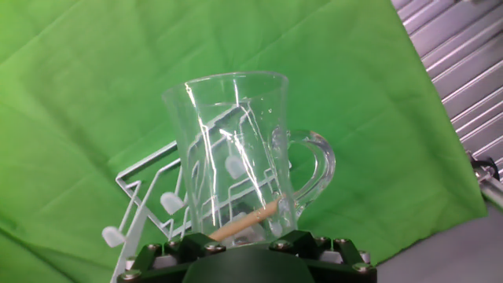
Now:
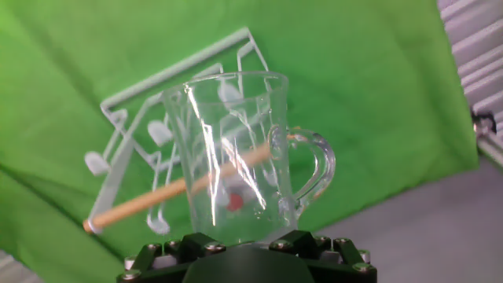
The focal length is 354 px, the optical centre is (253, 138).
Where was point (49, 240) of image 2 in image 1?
out of view
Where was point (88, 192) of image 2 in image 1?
[105, 264]
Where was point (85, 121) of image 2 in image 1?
[102, 193]
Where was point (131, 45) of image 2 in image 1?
[144, 120]
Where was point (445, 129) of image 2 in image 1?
[449, 178]
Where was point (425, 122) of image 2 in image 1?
[429, 172]
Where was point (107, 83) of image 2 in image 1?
[122, 156]
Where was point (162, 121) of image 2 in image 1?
[173, 191]
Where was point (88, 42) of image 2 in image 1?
[106, 120]
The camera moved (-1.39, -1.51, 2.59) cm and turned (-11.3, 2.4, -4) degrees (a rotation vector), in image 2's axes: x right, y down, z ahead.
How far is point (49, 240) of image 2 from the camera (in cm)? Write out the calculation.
Match in image 1: out of view, so can't triangulate
Depth by eye ≈ 62.7 cm
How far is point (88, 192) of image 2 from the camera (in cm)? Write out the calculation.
Match in image 1: (105, 264)
Lens distortion: small
With the camera's turn undone = (105, 264) rotated by (11.3, -2.4, 4) degrees = (89, 181)
Parallax in y = 181 - 192 = -11 px
Pixels from centre = 181 - 138 = 43 px
Depth = (focal length · move down - pixels from centre · move ahead) / parallax = (354 · (-1.51) - 43 · 2.59) / (-11) = (-534.54 - 111.37) / (-11) = -645.91 / (-11) = 58.7 cm
